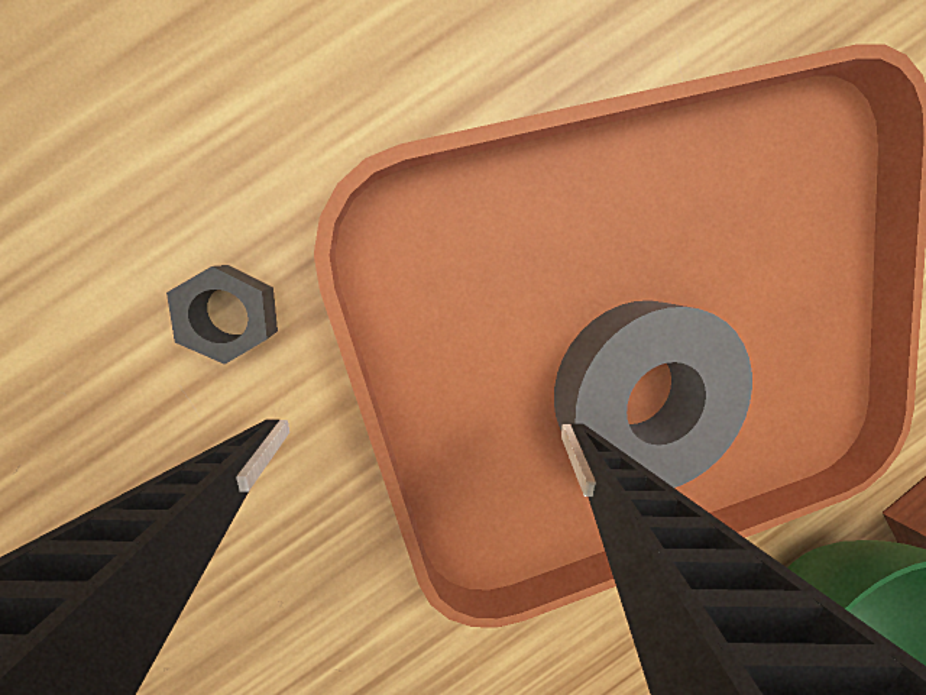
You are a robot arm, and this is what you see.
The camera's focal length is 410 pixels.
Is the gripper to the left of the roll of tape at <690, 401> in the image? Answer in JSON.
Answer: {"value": true}
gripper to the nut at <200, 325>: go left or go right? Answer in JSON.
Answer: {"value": "left"}
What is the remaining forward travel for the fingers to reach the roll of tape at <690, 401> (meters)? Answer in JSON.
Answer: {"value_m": 0.035}
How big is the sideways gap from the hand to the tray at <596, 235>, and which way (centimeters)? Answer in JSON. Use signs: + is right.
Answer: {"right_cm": 6.0}
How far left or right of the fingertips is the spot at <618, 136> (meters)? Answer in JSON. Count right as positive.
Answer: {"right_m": 0.065}
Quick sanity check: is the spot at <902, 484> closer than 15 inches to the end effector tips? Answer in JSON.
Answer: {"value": true}
